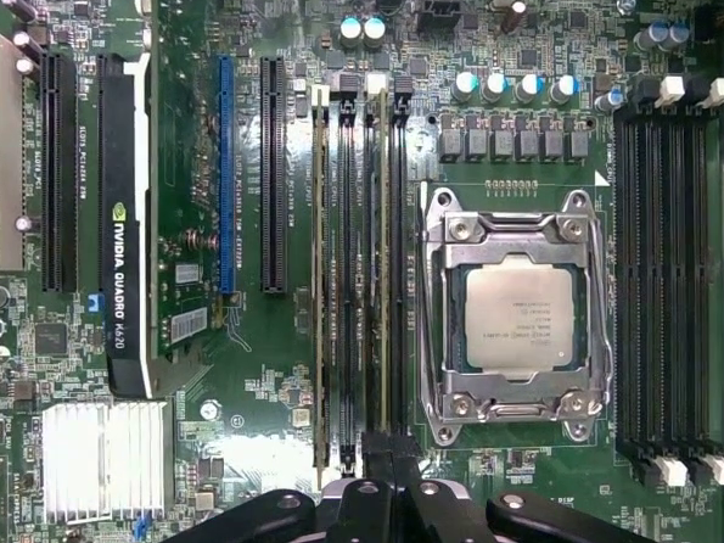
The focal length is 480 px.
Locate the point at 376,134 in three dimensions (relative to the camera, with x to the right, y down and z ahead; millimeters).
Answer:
(6, -54, 191)

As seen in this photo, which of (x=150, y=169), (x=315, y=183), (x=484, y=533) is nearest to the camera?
(x=484, y=533)

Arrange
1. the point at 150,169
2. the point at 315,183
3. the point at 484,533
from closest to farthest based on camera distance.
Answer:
the point at 484,533
the point at 150,169
the point at 315,183

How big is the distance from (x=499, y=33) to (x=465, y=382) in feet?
0.47

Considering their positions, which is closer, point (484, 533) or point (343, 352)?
point (484, 533)

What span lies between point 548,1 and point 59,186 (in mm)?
209

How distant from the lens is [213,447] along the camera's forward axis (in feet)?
0.62

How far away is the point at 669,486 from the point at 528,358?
0.09m

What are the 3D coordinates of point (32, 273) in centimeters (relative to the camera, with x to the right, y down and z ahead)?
(-12.8, 0.1, 18.5)

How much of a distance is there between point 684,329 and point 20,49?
0.28 metres

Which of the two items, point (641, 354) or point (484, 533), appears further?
point (641, 354)

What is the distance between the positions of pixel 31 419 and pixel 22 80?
0.429ft

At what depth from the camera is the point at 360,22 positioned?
0.19m

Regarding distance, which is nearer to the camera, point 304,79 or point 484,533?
point 484,533

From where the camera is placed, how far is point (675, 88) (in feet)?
0.60

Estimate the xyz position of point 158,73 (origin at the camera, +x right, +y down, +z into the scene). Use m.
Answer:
(-0.051, -0.049, 0.119)

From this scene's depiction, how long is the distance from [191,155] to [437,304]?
0.346 feet

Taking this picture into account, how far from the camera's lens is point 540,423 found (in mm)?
196

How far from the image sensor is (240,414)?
0.19 meters

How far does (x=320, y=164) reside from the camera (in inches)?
7.23

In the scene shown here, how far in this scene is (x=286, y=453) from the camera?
19.1 cm

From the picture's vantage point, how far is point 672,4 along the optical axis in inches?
7.95

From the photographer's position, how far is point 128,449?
0.18 meters
